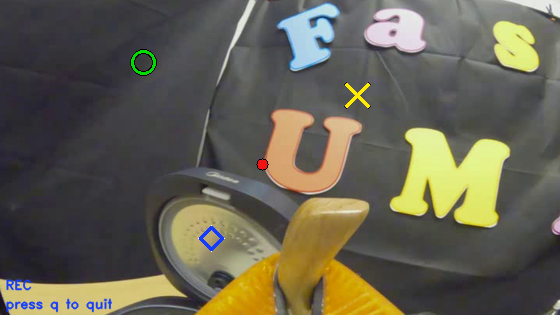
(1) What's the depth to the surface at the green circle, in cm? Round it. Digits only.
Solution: 74
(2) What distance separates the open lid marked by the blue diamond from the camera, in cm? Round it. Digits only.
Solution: 26
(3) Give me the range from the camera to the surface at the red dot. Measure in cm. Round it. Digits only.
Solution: 86
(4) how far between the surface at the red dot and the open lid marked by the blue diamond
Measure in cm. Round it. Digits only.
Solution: 60
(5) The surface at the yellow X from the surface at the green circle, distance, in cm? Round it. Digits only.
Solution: 76
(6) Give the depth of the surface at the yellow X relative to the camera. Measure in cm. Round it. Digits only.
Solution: 78
